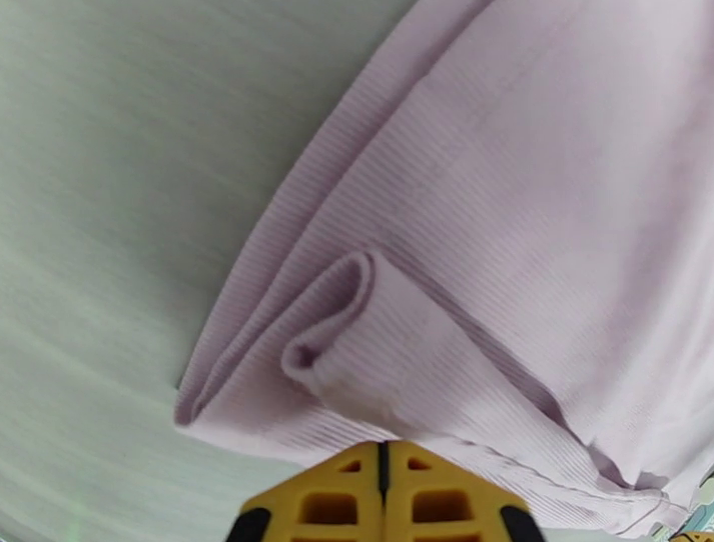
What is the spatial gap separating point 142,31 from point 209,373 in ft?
0.263

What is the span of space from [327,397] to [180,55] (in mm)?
80

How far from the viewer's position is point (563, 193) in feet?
0.313

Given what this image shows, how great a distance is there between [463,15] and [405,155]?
3.3 centimetres

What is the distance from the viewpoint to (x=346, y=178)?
0.084 m

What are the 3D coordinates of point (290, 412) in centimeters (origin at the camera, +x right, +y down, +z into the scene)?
(-1.7, 3.6, 10.3)

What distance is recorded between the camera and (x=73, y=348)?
0.089 metres

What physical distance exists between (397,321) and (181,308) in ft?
0.163

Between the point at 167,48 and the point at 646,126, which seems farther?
the point at 646,126

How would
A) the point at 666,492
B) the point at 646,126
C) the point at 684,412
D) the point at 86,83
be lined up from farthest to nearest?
the point at 666,492
the point at 684,412
the point at 646,126
the point at 86,83

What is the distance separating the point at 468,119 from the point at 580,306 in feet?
0.226

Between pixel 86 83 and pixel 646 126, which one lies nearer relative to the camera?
pixel 86 83

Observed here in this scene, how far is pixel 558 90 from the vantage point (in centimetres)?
8.3

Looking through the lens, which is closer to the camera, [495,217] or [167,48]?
[167,48]

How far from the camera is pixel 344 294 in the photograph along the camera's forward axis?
93 millimetres

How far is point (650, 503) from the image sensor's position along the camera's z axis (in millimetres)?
231

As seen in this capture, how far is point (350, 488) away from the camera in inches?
2.73

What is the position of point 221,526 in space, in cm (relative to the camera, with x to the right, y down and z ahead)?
(-5.4, 10.0, 13.4)

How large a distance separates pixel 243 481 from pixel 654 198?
0.159m

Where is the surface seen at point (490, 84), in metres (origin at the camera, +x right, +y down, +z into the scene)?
(0.028, -0.040, 0.080)

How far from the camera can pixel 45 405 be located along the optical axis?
95mm

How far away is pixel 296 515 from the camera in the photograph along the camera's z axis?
0.062m

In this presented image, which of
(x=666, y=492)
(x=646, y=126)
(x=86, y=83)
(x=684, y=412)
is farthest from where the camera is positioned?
(x=666, y=492)
